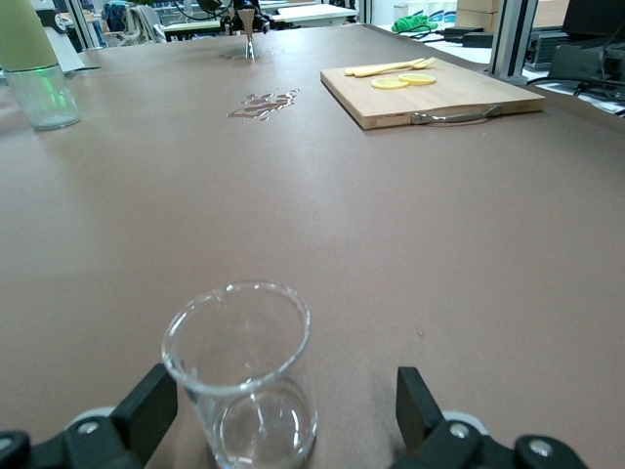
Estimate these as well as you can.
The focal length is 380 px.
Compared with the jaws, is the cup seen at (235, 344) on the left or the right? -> Looks like left.
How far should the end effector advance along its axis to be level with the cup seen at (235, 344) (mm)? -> The cup seen at (235, 344) is 25 mm ahead.
